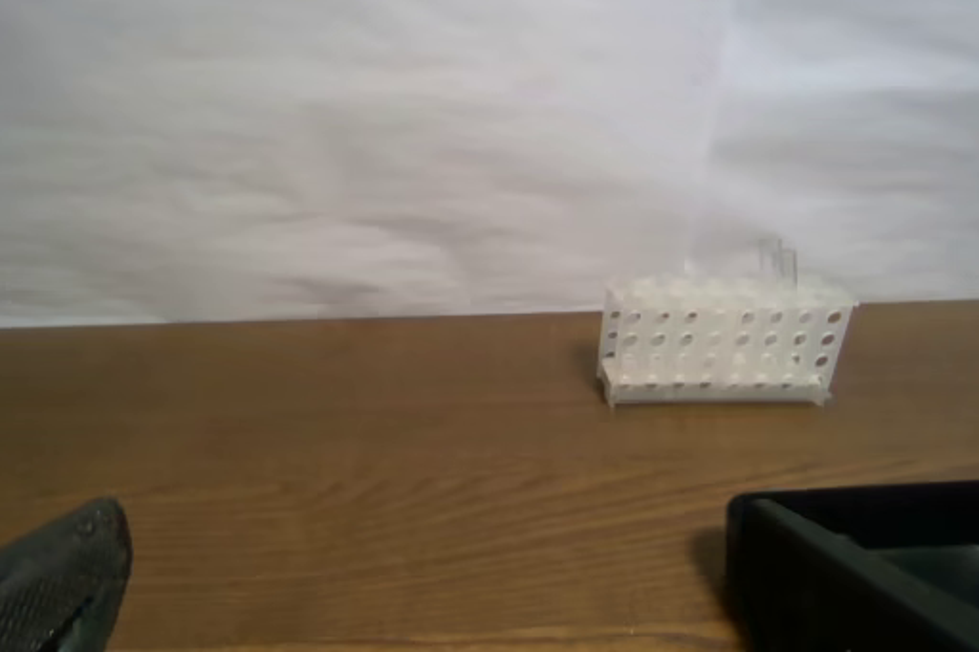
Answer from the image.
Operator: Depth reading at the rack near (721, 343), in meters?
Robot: ~0.482 m.
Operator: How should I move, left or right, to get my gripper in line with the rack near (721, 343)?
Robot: Right.
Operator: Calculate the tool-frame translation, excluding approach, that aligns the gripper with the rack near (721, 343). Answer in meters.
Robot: 0.208 m to the right, 0.165 m down.
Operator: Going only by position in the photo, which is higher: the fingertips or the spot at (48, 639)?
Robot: The fingertips.
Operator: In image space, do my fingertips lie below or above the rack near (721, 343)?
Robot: Below.
